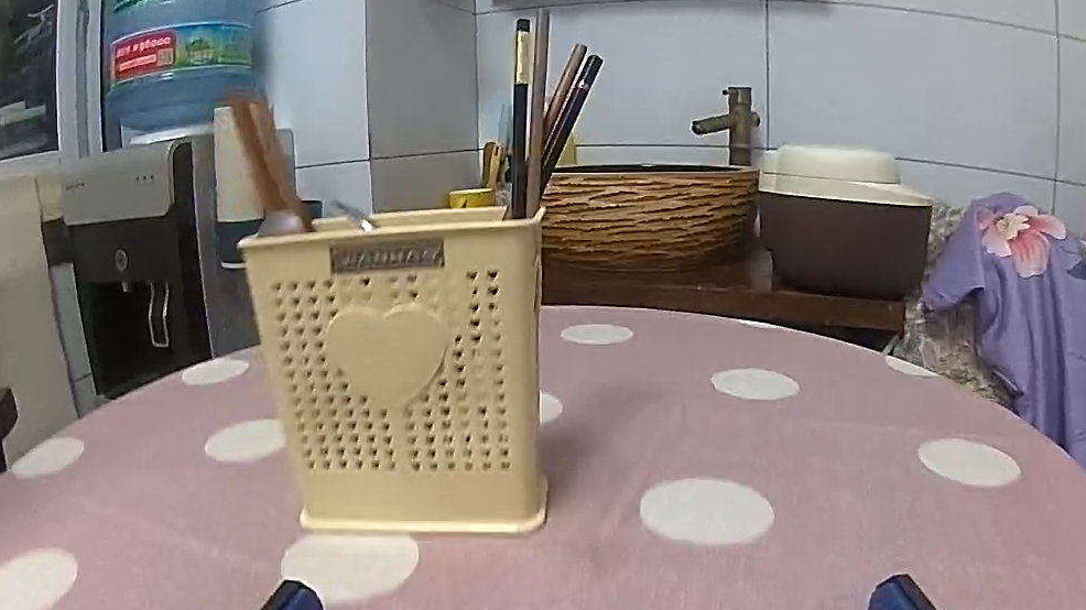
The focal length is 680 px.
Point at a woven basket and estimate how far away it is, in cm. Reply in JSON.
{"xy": [615, 218], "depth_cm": 89.8}
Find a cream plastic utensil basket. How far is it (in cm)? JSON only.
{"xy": [401, 338], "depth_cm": 29.5}
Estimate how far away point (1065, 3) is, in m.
0.918
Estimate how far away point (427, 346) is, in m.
0.296
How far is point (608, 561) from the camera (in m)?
0.312
